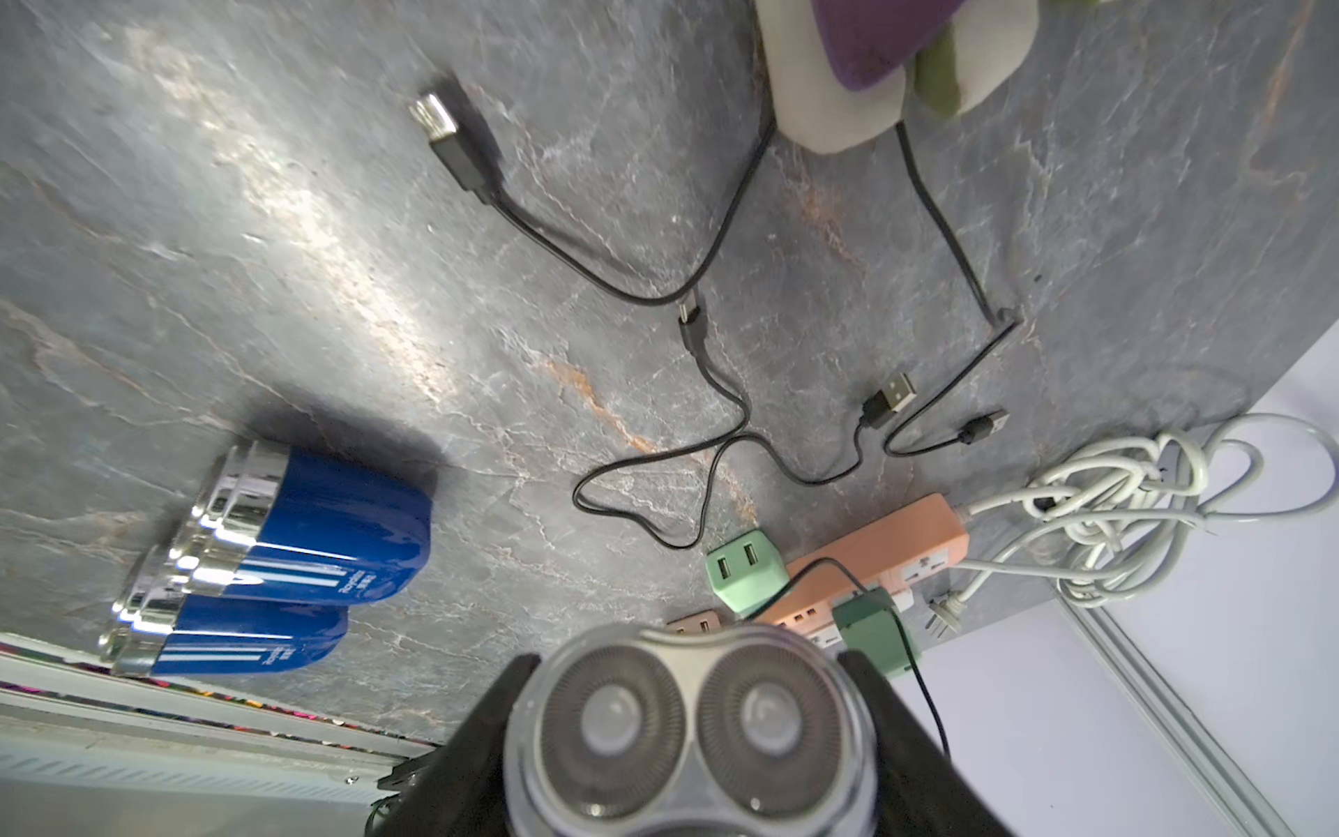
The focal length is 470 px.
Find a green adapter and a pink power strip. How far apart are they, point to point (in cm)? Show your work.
Green adapter: at (746, 568), depth ≈ 27.6 cm
Pink power strip: at (884, 550), depth ≈ 31.4 cm
Difference in the image plane ≈ 9.8 cm
Depth difference = 31.4 − 27.6 = 3.8 cm
Straight-line distance = √(difference in the image plane² + depth difference²) = √(9.8² + 3.8²) = 10.5 cm
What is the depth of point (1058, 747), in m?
0.61
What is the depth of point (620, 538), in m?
0.26
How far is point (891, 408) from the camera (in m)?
0.22
